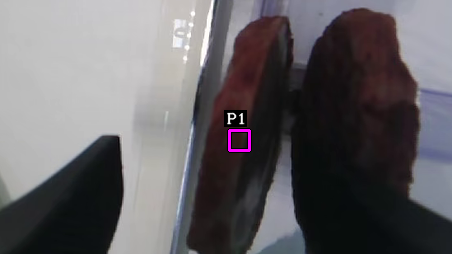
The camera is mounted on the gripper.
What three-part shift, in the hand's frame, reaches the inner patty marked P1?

About 0.3 inches right, 0.4 inches up and 0.2 inches back.

